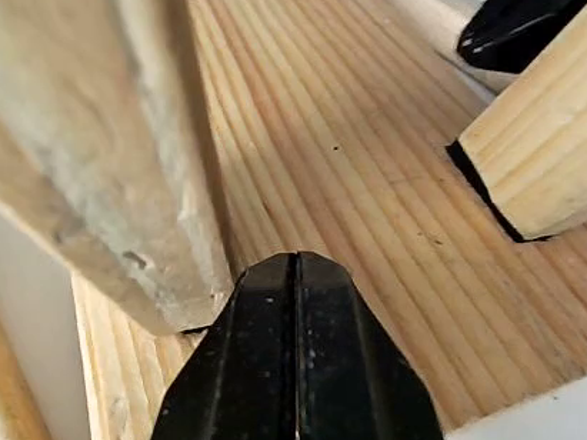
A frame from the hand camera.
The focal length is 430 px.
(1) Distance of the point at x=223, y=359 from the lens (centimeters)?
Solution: 6.1 centimeters
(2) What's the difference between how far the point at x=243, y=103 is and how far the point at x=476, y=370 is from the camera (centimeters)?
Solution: 3.9 centimeters
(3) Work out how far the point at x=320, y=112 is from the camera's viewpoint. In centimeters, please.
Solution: 13.7 centimeters
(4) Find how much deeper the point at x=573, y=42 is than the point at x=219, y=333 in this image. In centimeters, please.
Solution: 3.6 centimeters
